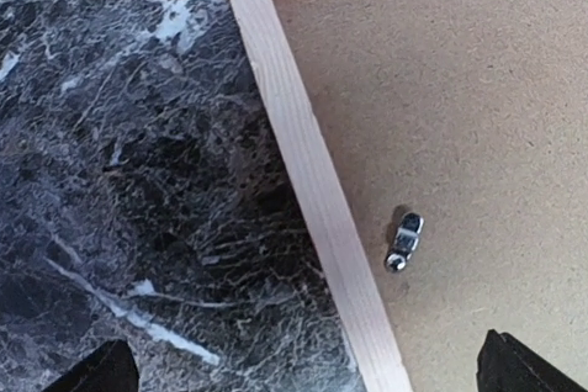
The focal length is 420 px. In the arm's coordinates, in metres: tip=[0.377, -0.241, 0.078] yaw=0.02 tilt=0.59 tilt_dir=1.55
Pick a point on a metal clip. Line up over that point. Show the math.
Metal clip: at (409, 228)
Spot straight below the gripper: (302, 312)
Error right in the picture ≈ 0.040 m
Error up in the picture ≈ 0.032 m
Picture right, in the arm's axes = (cos(yaw), sin(yaw)) = (cos(0.02), sin(0.02)) = (1.000, 0.020)
Picture up, in the arm's axes = (-sin(yaw), cos(yaw)) = (-0.020, 1.000)
Move = error right · picture right + error up · picture up = 0.040 · (1.000, 0.020) + 0.032 · (-0.020, 1.000) = (0.039, 0.033) m
Goal = tip + move = (0.377, -0.241) + (0.039, 0.033) = (0.416, -0.208) m
Distance to move = √(0.039² + 0.033²) = 0.051 m
Lined up already (within 0.02 m)? 0.051 ≥ 0.02, so no
